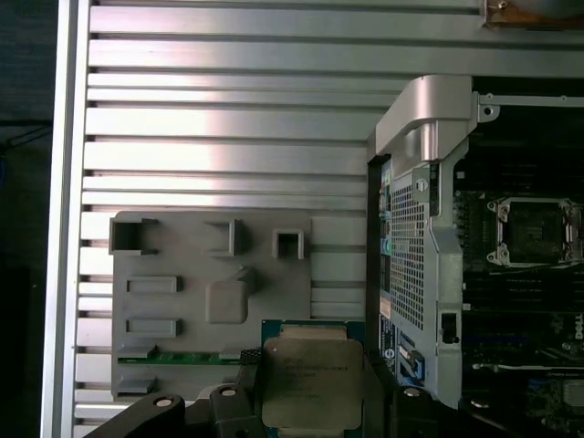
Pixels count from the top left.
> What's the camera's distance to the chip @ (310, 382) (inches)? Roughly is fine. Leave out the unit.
6
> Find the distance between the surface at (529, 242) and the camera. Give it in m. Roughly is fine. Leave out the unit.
0.38
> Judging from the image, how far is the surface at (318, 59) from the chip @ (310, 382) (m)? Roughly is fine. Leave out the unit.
0.37
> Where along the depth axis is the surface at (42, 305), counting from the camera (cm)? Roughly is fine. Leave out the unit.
122
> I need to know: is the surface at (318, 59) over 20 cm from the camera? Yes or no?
Yes.
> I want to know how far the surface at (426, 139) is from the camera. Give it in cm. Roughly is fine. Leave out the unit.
25
